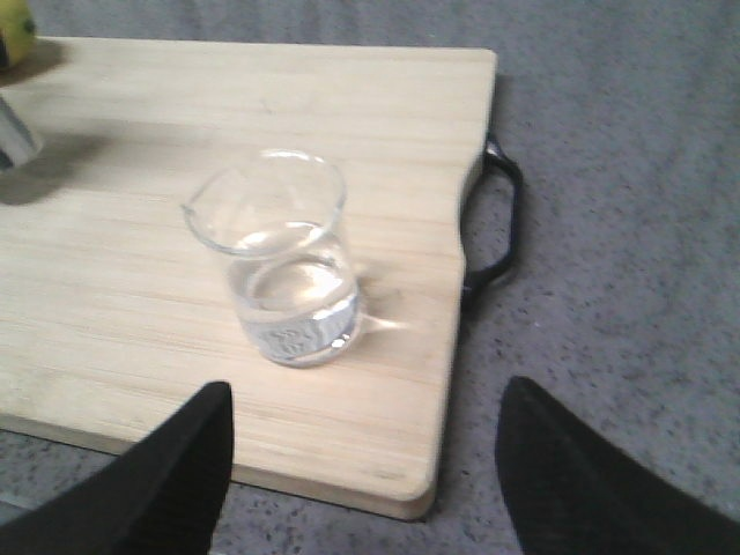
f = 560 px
Q1. Is the dark handle on the gripper's right or left side?
A1. right

Q2. on the wrist cam picture how far up or down is the lemon from where the fingers aim
Report lengths in mm.
A2. up: 90 mm

Q3. Is the gripper currently to the right of the lemon, so that it must move left? True or false?
A3. true

Q4. Vertically, in the gripper's view, how far is the dark handle from the jaws' center line? Report lengths in mm.
A4. up: 20 mm

Q5. How far forward along the approach axis does the lemon sit relative to the gripper's fingertips? Report lengths in mm.
A5. 296 mm

